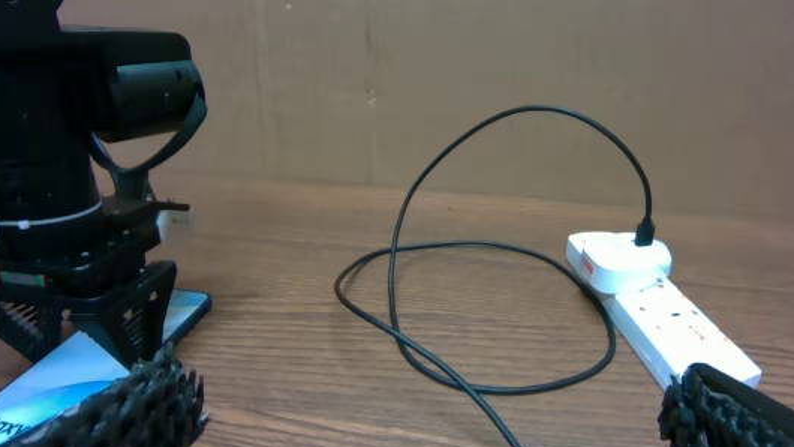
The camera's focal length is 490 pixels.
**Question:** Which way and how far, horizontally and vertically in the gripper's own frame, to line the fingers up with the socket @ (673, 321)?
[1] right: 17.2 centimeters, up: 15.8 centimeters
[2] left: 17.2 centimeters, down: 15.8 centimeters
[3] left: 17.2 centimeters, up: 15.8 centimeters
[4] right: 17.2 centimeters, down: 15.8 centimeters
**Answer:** 4

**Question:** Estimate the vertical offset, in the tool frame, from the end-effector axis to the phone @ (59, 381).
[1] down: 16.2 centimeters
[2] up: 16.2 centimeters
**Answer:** 1

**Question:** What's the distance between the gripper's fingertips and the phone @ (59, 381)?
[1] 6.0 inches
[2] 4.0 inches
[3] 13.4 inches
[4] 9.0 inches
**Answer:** 3

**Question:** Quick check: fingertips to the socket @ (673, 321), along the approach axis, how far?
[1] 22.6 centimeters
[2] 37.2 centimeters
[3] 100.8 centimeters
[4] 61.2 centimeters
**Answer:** 1

